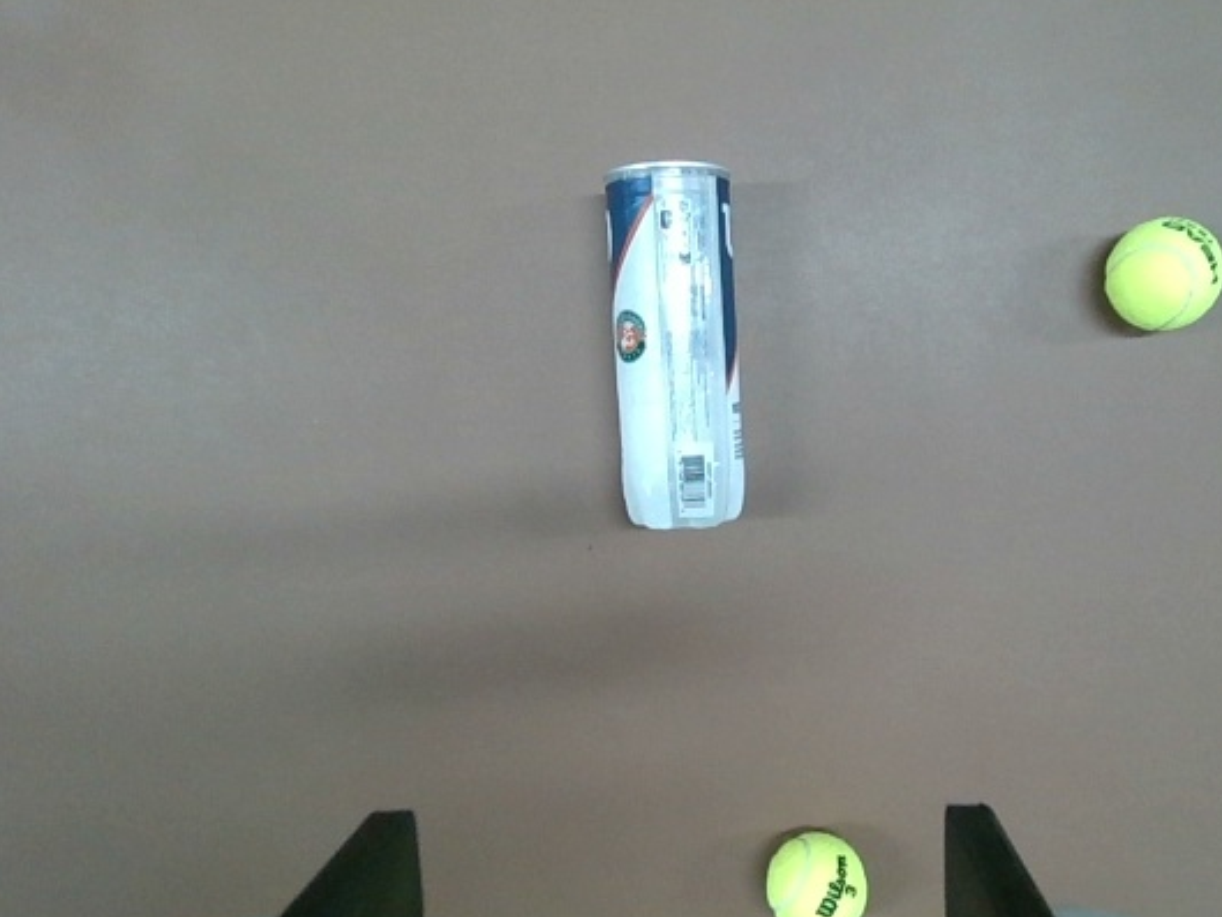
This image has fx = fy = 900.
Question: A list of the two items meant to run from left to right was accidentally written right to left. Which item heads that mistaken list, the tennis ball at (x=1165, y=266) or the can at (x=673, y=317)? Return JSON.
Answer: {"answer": "the tennis ball"}

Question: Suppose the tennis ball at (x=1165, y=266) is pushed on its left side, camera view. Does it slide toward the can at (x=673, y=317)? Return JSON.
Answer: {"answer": "no"}

